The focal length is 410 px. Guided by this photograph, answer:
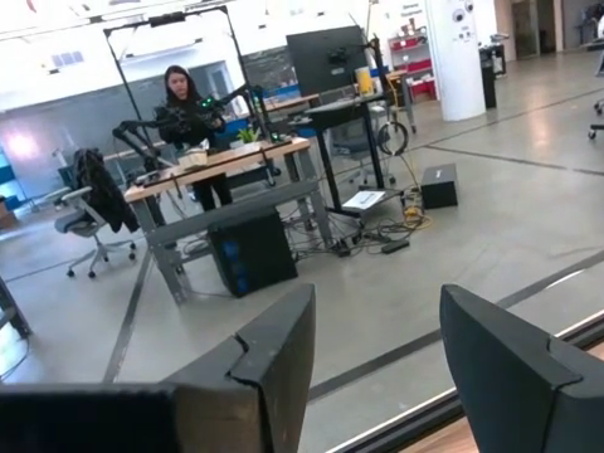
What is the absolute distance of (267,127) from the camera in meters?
3.137

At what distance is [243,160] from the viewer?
108.83 inches

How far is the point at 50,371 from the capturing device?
2.576m

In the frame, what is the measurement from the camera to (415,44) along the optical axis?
5.743 meters

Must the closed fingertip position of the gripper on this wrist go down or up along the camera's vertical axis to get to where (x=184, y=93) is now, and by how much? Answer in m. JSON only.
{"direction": "up", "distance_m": 1.006}

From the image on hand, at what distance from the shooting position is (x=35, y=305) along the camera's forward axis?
3.701 metres

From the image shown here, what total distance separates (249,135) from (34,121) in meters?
3.342

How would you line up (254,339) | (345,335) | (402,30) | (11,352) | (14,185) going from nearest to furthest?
(254,339) → (345,335) → (11,352) → (14,185) → (402,30)

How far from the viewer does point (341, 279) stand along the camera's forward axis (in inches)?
104.60

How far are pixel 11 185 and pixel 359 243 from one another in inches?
170.85

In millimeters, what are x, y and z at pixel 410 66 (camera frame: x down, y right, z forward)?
(-2348, 1598, 5837)

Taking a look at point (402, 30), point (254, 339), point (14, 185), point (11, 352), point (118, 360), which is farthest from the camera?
point (402, 30)

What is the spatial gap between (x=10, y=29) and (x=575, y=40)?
7.270m

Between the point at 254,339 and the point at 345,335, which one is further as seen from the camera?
the point at 345,335

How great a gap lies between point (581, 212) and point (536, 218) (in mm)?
288

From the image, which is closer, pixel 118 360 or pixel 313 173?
pixel 118 360

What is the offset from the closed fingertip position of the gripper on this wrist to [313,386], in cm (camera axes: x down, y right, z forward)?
(70.7, 3.7, 173.3)

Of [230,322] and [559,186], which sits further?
[559,186]

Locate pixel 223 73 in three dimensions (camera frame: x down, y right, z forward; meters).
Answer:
(-1.581, -0.801, 4.316)

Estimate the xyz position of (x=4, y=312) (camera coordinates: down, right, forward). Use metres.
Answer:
(0.619, -2.120, 3.111)

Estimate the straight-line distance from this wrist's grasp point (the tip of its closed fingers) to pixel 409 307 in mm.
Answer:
2167

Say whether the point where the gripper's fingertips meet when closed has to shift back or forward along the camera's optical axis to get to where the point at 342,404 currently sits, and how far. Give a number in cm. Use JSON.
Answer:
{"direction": "forward", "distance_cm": 158.3}

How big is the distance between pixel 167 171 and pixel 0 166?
3.265 m

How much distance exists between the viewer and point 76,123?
496.0 centimetres

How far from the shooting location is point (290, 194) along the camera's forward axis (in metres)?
2.964

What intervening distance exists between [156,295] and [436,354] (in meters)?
2.234

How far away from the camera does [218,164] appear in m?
2.767
